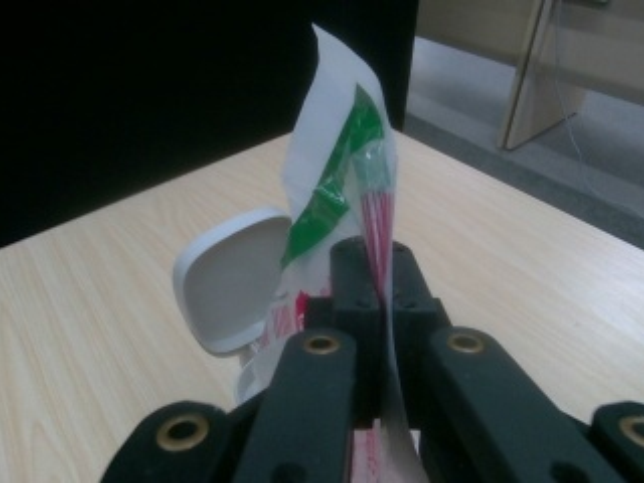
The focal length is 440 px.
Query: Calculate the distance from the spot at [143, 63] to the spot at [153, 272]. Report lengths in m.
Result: 0.445 m
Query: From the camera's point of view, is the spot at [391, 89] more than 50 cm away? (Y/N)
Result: Y
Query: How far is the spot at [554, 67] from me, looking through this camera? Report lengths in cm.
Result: 151.6 cm
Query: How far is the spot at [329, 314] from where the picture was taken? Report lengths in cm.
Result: 8.5 cm
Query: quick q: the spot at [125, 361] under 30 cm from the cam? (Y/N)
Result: N
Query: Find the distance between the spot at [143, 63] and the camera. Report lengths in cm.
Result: 72.0 cm
